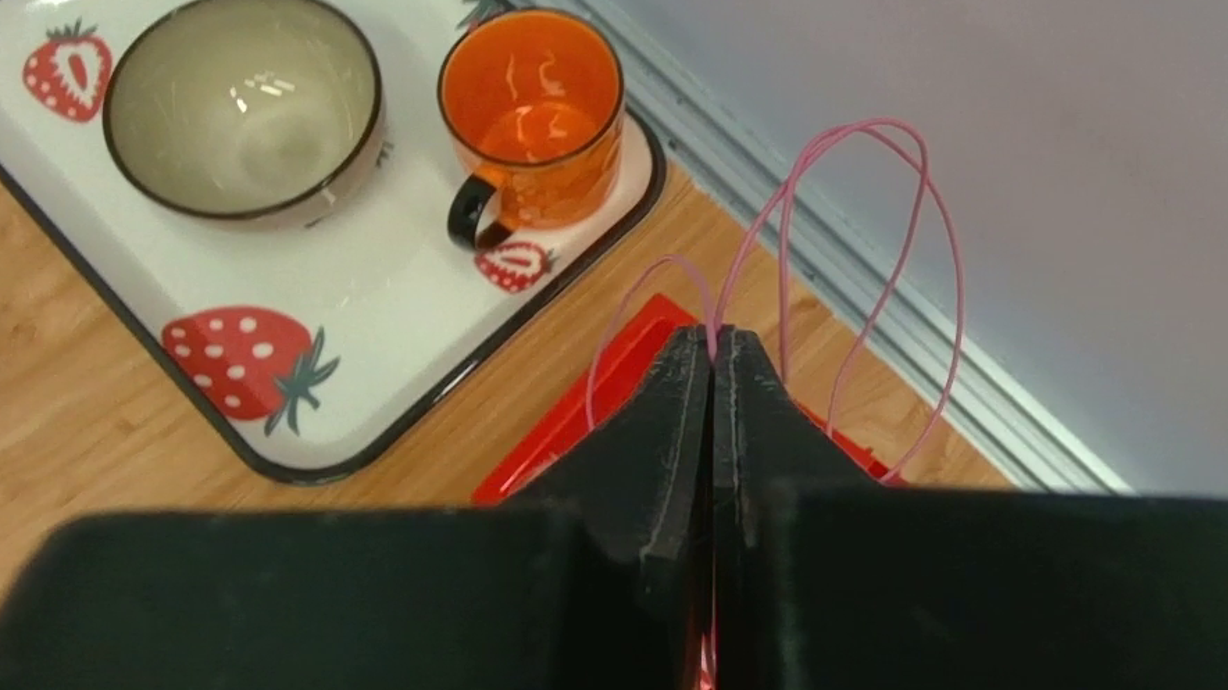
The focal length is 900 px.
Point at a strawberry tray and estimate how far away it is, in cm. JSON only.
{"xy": [316, 328], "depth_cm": 45.9}
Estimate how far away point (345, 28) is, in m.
0.46
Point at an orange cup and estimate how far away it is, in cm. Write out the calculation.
Position in the image: (532, 68)
Opposite edges: (525, 9), (539, 228)
Size in the image = √((539 − 525)² + (228 − 9)²) = 219 px
Actual size ≈ 11.0 cm
Distance = focal length × actual size ÷ size in the image = 900 × 11.0 ÷ 219 = 45.2 cm
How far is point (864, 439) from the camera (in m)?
0.46
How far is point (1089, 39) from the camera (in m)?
0.33
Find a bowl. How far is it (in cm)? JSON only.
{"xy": [242, 99], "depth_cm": 46.8}
